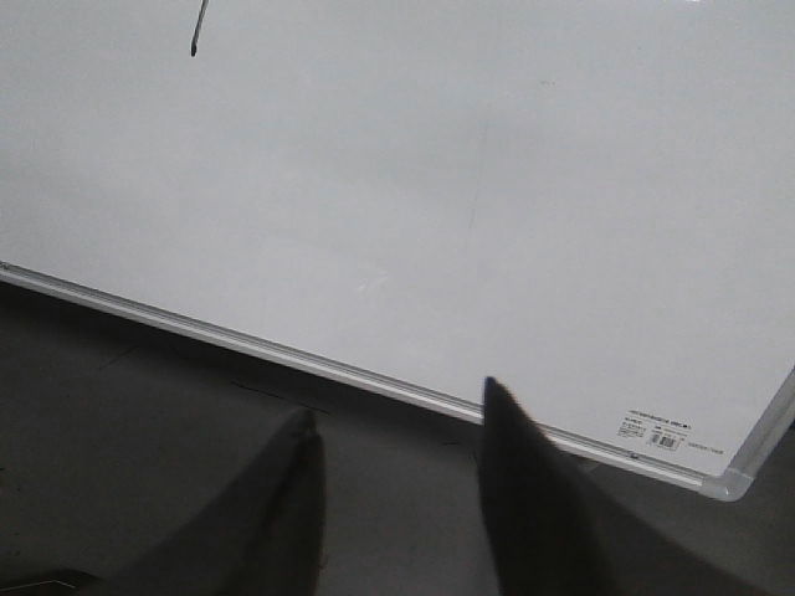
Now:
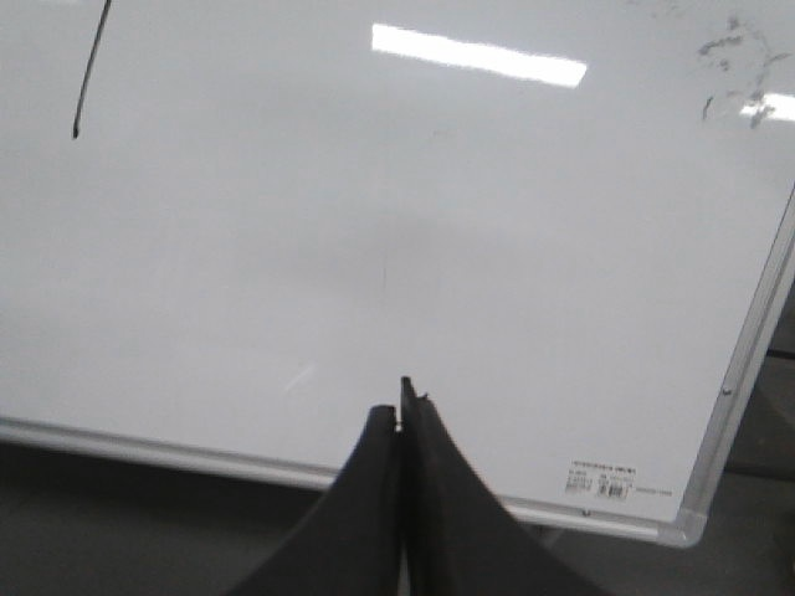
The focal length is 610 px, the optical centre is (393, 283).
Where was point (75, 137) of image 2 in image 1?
[193, 54]
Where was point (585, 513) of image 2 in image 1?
[633, 456]
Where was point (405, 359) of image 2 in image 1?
[481, 296]
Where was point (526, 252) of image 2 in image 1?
[617, 210]
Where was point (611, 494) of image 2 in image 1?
[662, 444]
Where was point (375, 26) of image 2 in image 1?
out of view
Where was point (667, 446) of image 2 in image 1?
[727, 410]
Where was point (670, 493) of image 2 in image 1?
[721, 452]
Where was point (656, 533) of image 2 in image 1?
[699, 484]
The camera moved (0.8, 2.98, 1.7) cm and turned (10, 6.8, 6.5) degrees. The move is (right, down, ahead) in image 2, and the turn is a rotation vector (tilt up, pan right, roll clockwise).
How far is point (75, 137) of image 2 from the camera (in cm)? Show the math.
Match in image 1: (193, 54)
Lens distortion: small
Corrected for the turn = (193, 54) rotated by (-10, -6.8, -6.5) degrees = (101, 189)
Shift in y = 189 - 137 = 52 px
Pixels from centre = 189 - 283 = -94 px
Depth = (focal length * move down - pixels from centre * move ahead) / shift = (610 * 2.98 - (-94) * 1.7) / 52 = (1817.8 - (-159.8)) / 52 = 1977.6 / 52 = 38.0 cm
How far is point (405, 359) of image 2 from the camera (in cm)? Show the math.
Match in image 1: (481, 296)
Lens distortion: small
Corrected for the turn = (481, 296) rotated by (-10, -6.8, -6.5) degrees = (416, 397)
Shift in y = 397 - 359 = 38 px
Pixels from centre = 397 - 283 = 114 px
Depth = (focal length * move down - pixels from centre * move ahead) / shift = (610 * 2.98 - 114 * 1.7) / 38 = (1817.8 - 193.8) / 38 = 1624 / 38 = 42.7 cm
